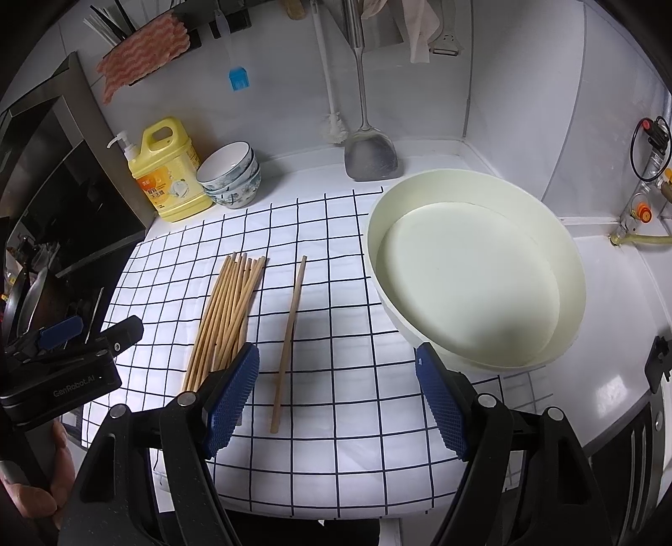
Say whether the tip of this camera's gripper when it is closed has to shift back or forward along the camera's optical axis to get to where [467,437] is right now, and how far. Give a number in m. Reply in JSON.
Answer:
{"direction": "back", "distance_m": 0.068}

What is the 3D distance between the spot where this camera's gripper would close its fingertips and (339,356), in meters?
0.162

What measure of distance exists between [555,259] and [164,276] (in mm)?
637

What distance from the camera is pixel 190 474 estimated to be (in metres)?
0.045

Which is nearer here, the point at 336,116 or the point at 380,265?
the point at 380,265

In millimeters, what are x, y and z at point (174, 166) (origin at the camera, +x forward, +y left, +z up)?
(373, 302, 223)

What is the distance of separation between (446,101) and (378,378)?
1.694 ft

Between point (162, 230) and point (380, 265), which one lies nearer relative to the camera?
point (380, 265)

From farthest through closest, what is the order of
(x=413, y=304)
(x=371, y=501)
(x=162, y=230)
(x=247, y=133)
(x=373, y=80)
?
1. (x=162, y=230)
2. (x=247, y=133)
3. (x=373, y=80)
4. (x=413, y=304)
5. (x=371, y=501)

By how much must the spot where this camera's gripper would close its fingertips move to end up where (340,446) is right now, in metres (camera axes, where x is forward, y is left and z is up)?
(0.098, -0.002, -0.126)

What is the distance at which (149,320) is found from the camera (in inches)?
13.70

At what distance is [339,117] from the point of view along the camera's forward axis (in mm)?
413

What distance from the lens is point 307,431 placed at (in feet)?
0.791

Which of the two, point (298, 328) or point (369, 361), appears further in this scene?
point (298, 328)

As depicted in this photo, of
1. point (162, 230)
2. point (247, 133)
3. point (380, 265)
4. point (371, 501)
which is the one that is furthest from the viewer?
point (162, 230)

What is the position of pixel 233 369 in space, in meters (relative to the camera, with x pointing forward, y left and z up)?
(0.094, 0.041, -0.033)

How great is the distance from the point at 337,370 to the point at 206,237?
33.5 centimetres

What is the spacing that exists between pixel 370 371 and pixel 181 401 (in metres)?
0.226

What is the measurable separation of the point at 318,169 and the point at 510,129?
0.382 m

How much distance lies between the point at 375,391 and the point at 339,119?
457 mm

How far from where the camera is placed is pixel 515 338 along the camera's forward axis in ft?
0.782

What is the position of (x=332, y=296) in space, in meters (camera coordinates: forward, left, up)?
(0.328, 0.006, -0.013)

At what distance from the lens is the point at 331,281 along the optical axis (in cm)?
34.0

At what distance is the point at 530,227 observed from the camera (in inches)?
11.87

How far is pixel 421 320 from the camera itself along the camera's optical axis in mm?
269

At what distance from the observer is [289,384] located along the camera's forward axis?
10.78 inches

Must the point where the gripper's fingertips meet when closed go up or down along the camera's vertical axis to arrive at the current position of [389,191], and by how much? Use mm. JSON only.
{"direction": "up", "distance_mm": 158}
